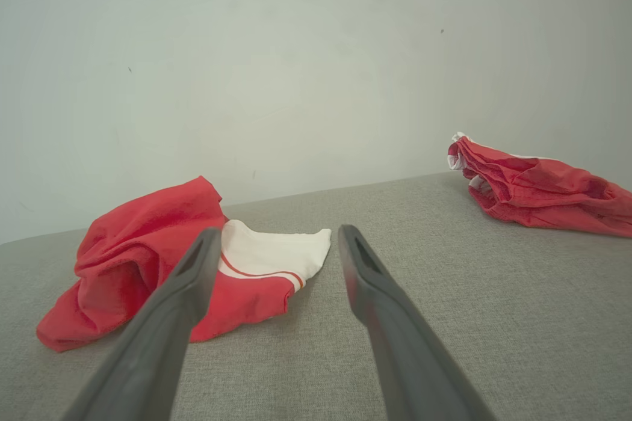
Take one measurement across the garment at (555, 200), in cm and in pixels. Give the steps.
Real size: about 6.2 cm
Edge pixels: (548, 227), (566, 164)
Apparent size = sqrt((566 - 548)^2 + (227 - 164)^2) = 66 px
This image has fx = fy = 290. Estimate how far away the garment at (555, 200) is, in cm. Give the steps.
Depth = focal length * real size / apparent size = 290 * 6.2 / 66 = 27.2 cm
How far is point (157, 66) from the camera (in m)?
0.55
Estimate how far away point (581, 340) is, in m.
0.19
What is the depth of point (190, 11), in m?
0.51
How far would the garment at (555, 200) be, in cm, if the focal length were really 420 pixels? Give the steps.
Depth = focal length * real size / apparent size = 420 * 6.2 / 66 = 39.5 cm
